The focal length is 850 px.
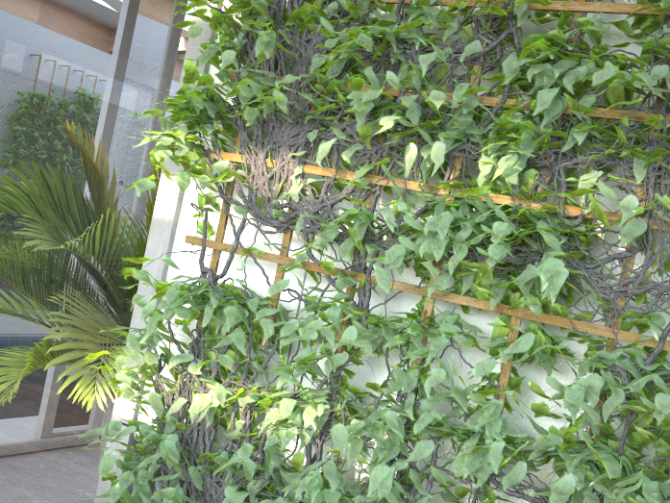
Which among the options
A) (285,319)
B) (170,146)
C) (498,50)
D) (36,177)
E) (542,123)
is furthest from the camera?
(36,177)

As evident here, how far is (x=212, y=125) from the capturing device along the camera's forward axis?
218cm

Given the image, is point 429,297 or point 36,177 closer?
point 429,297

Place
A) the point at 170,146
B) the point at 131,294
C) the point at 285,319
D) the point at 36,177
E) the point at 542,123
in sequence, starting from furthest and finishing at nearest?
the point at 36,177 > the point at 131,294 > the point at 170,146 > the point at 285,319 > the point at 542,123

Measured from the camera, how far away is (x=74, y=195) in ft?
8.68

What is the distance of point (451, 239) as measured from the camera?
178 cm

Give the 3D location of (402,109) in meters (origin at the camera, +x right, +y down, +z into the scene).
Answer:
(0.15, -0.32, 1.91)

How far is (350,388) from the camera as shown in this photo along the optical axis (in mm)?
2038

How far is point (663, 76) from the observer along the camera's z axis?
5.35 feet

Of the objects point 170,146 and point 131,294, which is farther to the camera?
point 131,294

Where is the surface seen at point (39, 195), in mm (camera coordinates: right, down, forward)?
(-930, -176, 2719)

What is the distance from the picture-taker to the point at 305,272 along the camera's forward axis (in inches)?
81.7

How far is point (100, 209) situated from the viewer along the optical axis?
2.59 meters

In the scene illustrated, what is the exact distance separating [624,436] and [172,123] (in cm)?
132

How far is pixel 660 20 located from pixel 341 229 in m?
0.81

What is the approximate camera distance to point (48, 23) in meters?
2.77

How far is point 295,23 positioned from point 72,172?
38.5 inches

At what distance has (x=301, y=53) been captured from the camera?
6.81 feet

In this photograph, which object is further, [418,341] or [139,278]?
[139,278]

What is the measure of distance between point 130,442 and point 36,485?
0.43 m

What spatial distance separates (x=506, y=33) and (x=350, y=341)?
2.43 feet

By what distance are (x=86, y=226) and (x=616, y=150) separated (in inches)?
63.3

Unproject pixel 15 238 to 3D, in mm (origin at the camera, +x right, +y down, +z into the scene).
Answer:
(-1018, -43, 2754)
